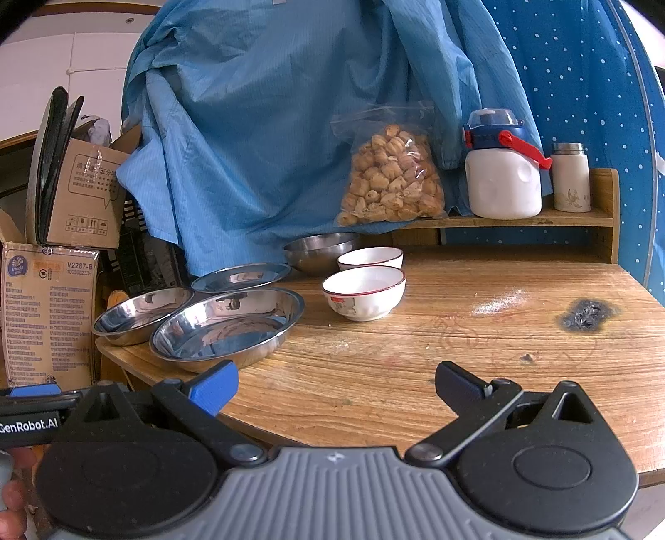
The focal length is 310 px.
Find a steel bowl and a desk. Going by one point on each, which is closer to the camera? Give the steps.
Steel bowl: at (319, 251), depth: about 46.1 cm
Desk: at (415, 353), depth: about 28.6 cm
Depths: 28.6 < 46.1
Closer to the camera: desk
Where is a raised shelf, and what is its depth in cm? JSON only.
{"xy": [582, 217], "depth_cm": 31.8}
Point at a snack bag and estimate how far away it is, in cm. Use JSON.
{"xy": [390, 178], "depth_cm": 42.3}
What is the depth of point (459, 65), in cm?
31.1
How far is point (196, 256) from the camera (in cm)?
53.9
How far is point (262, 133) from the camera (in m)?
0.520
